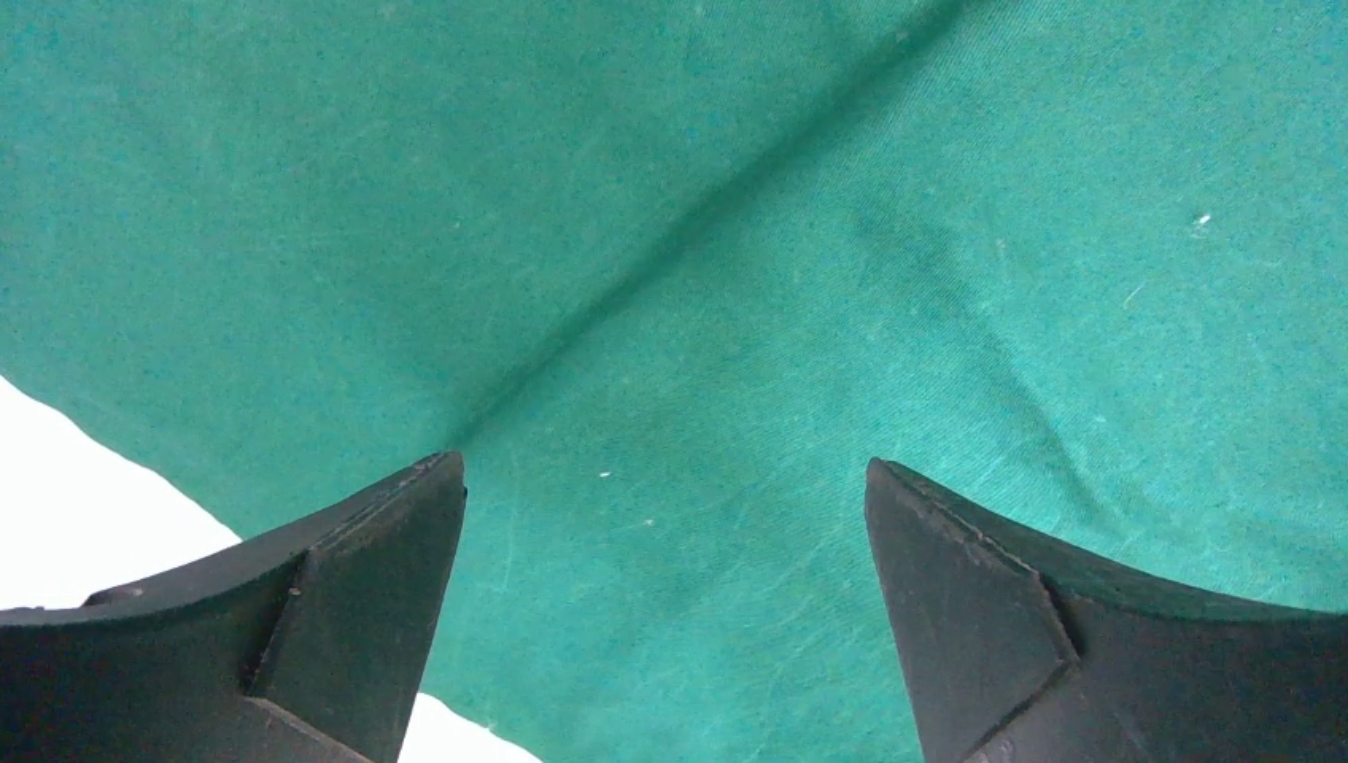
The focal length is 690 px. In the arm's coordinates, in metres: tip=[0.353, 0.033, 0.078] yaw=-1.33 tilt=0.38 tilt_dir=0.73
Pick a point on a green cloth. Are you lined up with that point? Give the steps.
Green cloth: pixel (690, 250)
Spot straight below the gripper: (703, 344)
Offset right in the picture ≈ -0.004 m
Offset up in the picture ≈ 0.028 m
Picture right, in the arm's axes = (cos(yaw), sin(yaw)) = (cos(-1.33), sin(-1.33)) = (0.238, -0.971)
Picture up, in the arm's axes = (-sin(yaw), cos(yaw)) = (0.971, 0.238)
Move = offset right · picture right + offset up · picture up = -0.004 · (0.238, -0.971) + 0.028 · (0.971, 0.238) = (0.026, 0.011) m
Goal = tip + move = (0.353, 0.033) + (0.026, 0.011) = (0.379, 0.044) m
Length of the move = √(0.026² + 0.011²) = 0.028 m
Lined up (within 0.02 m)? 0.028 ≥ 0.02, so no
